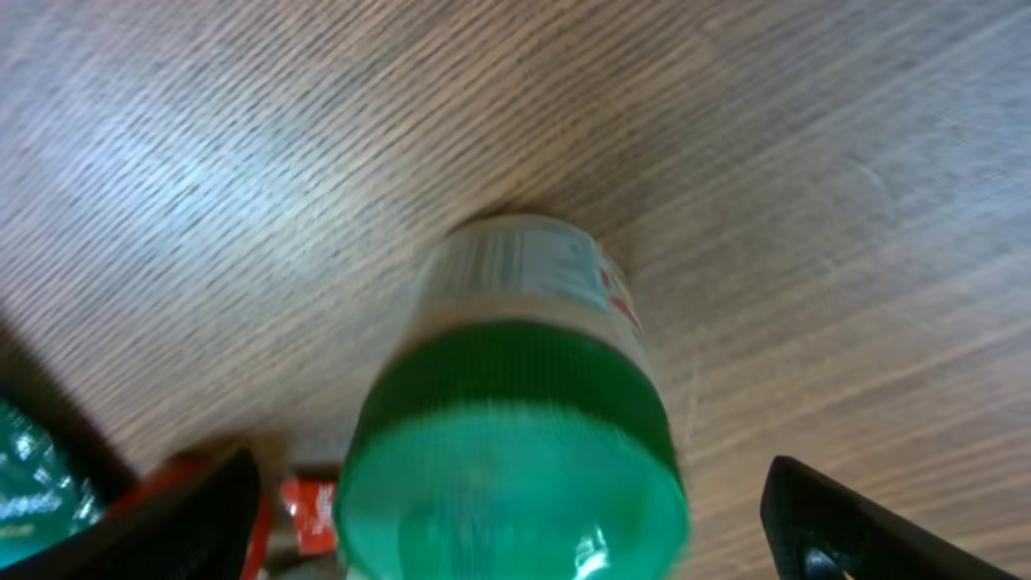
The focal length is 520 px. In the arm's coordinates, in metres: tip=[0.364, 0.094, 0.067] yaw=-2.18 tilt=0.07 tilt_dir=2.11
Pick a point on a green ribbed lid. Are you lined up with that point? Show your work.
Green ribbed lid: pixel (509, 480)
Spot straight below the gripper: (509, 480)
Gap right in the picture ≈ 0.000 m
Gap up in the picture ≈ 0.006 m
Picture right, in the arm's axes = (cos(yaw), sin(yaw)) = (cos(-2.18), sin(-2.18)) = (-0.572, -0.820)
Picture up, in the arm's axes = (-sin(yaw), cos(yaw)) = (0.820, -0.572)
Move = gap right * picture right + gap up * picture up = 0.000 * (-0.572, -0.820) + 0.006 * (0.820, -0.572) = (0.005, -0.003) m
New position = tip + move = (0.364, 0.094) + (0.005, -0.003) = (0.369, 0.091) m
Distance to move = sqrt(0.005^2 + (-0.003)^2) = 0.006 m
Lined up (within 0.02 m)? 0.006 < 0.02, so yes
